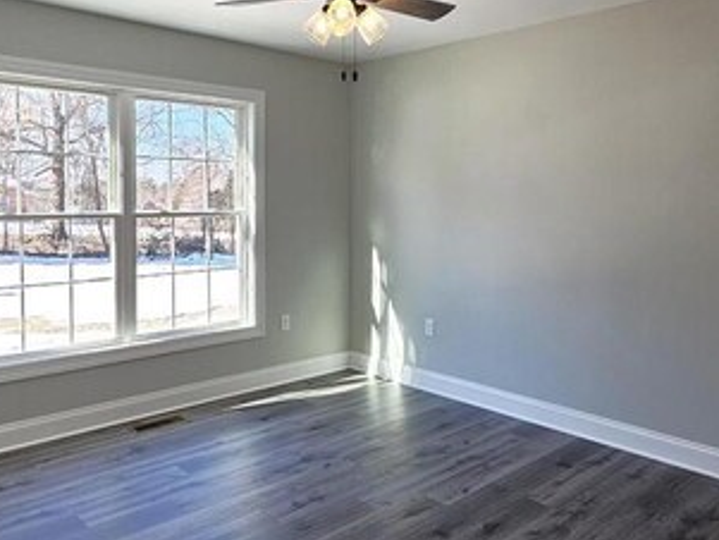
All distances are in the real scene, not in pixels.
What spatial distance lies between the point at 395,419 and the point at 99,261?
2.12 metres

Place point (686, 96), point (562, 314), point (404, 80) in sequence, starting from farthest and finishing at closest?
point (404, 80), point (562, 314), point (686, 96)

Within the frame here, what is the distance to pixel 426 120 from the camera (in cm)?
459

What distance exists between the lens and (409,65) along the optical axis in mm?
4649

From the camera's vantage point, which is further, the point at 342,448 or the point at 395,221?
the point at 395,221

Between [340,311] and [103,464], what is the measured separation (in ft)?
7.52

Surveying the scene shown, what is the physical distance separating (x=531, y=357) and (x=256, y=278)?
2025mm

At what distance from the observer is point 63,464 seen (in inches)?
137

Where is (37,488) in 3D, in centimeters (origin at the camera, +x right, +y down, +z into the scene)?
(-156, 104, 321)

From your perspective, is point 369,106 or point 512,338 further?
point 369,106

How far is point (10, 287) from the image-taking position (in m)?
3.68

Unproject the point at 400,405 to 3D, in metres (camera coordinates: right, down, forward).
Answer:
(0.28, 0.90, 4.46)

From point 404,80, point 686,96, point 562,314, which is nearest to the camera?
point 686,96

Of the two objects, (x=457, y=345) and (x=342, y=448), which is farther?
(x=457, y=345)

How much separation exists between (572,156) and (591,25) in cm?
78

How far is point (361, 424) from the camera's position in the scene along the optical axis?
4.09 m

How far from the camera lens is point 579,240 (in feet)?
12.5

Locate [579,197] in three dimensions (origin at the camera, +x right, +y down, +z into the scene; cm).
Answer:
(132, -45, 379)

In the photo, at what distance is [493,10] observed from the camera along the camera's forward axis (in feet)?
11.8

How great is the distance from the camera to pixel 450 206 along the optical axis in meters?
4.50

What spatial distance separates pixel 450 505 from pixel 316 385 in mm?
1964

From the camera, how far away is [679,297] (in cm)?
343

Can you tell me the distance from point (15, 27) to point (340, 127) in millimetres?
2419
